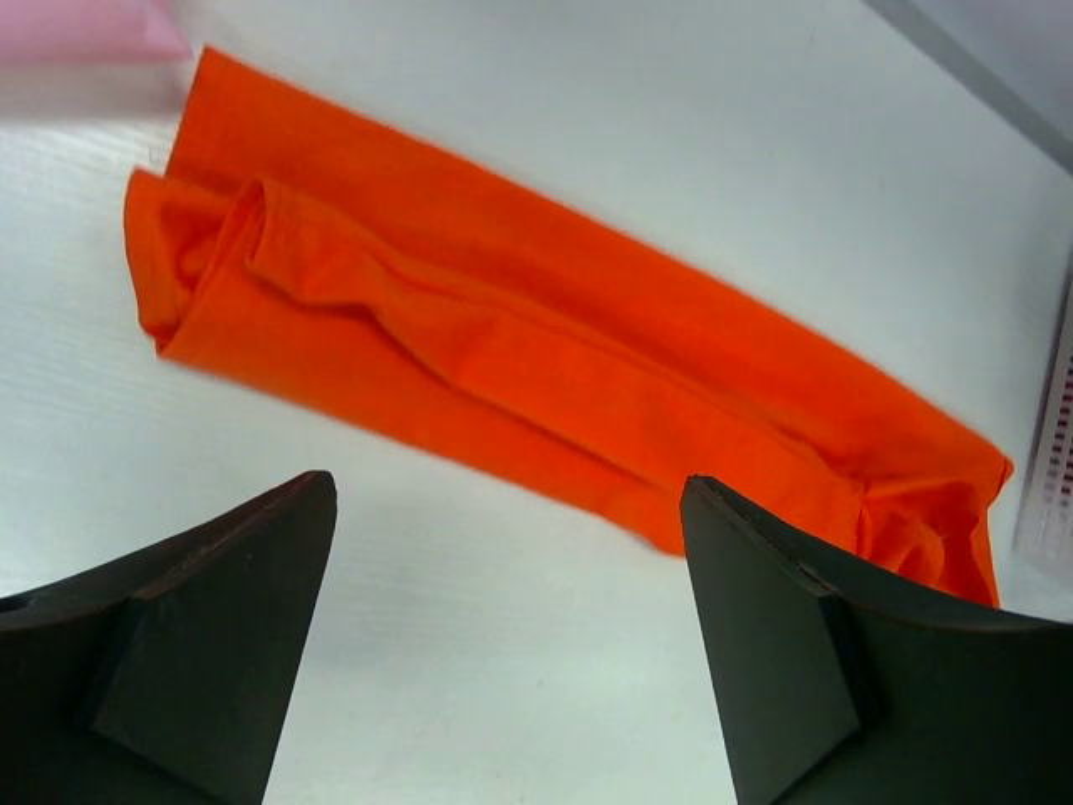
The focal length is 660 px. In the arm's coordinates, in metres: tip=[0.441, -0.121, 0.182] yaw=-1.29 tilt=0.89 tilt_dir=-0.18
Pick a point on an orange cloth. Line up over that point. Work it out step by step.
Orange cloth: at (326, 260)
Going straight down, the gripper lands at: (347, 417)
Offset right in the image ≈ -0.017 m
Offset up in the image ≈ 0.061 m
Image right, in the arm's axes = (cos(yaw), sin(yaw)) = (cos(-1.29), sin(-1.29)) = (0.277, -0.961)
Image up, in the arm's axes = (-sin(yaw), cos(yaw)) = (0.961, 0.277)
Move = offset right × image right + offset up × image up = -0.017 × (0.277, -0.961) + 0.061 × (0.961, 0.277) = (0.054, 0.033) m
New position = tip + move = (0.441, -0.121) + (0.054, 0.033) = (0.495, -0.088) m
Distance to move = √(0.054² + 0.033²) = 0.063 m
Lined up before moving (within 0.02 m)? 0.063 ≥ 0.02, so no
